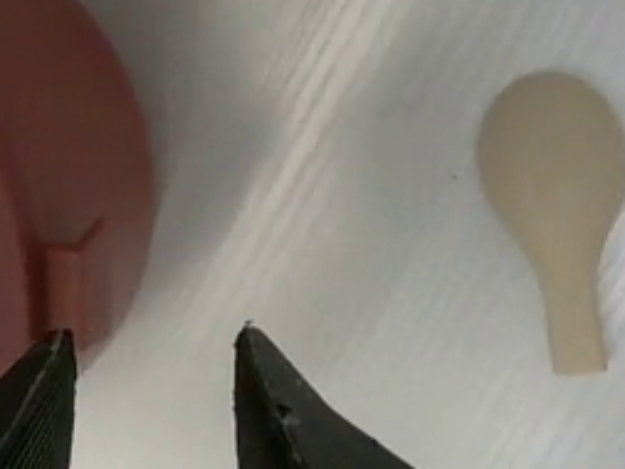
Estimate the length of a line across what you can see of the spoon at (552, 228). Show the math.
Actual span ≈ 7.4 cm
Edge pixels: (552, 72), (552, 364)
Apparent span = 364 − 72 = 292 px
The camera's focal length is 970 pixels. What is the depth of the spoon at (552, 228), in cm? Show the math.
Distance = focal length × actual span / apparent span = 970 × 7.4 / 292 = 24.6 cm
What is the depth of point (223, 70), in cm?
25.7
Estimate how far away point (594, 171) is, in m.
0.233
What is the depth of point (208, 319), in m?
0.276
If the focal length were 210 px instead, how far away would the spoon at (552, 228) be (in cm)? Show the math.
Distance = focal length × actual span / apparent span = 210 × 7.4 / 292 = 5.3 cm
